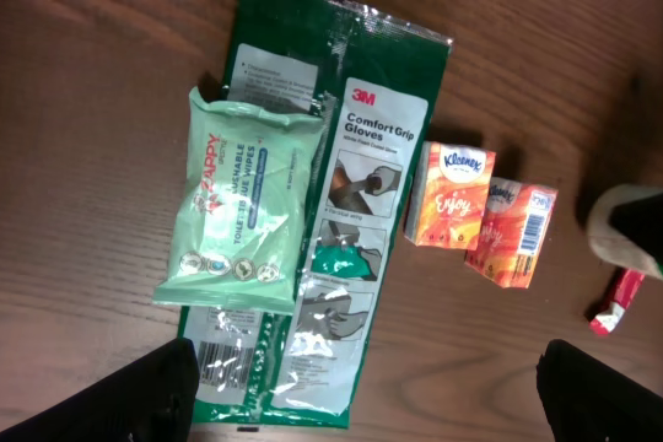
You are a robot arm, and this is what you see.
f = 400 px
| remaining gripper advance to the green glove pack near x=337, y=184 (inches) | 7 |
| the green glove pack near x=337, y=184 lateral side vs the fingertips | left |
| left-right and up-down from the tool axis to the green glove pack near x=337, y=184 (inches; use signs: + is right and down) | [-1, 1] |
